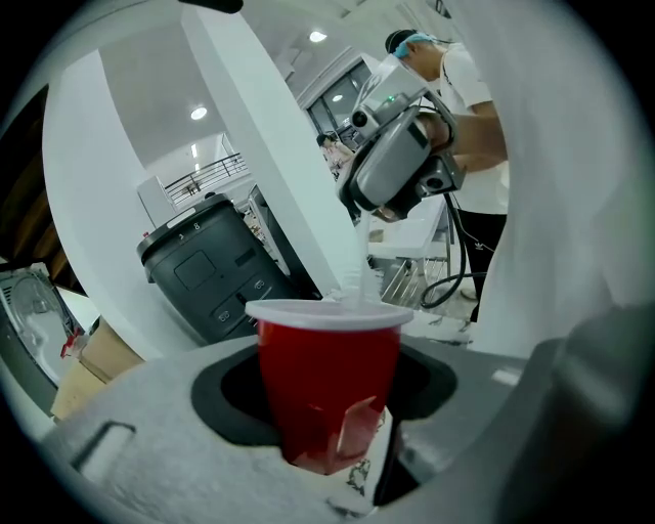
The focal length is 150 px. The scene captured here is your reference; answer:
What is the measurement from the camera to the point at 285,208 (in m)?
0.558

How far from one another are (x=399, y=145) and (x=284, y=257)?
1.261 meters

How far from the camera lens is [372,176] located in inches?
3.26

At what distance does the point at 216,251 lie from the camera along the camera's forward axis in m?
0.619

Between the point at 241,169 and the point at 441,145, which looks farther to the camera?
the point at 241,169

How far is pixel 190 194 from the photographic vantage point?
3.200 metres

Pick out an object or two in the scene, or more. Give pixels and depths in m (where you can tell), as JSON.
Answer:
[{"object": "brush handle", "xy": [363, 254]}, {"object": "red plastic cup", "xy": [329, 385], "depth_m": 0.053}]

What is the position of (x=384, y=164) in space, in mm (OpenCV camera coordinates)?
(34, -58, 82)

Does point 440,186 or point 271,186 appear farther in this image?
point 271,186

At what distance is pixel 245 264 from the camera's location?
28.36 inches

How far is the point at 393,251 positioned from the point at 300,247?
0.403 meters

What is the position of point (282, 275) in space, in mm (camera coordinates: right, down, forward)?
(-267, 96, 898)

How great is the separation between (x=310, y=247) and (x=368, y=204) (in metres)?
0.530

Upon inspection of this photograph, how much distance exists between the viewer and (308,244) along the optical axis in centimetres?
60.5

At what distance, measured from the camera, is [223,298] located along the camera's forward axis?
636mm

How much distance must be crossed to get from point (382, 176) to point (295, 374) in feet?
0.364

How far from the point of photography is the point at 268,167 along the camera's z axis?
0.464 m

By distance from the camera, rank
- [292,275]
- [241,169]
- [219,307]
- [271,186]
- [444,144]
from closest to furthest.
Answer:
[444,144] → [271,186] → [219,307] → [292,275] → [241,169]
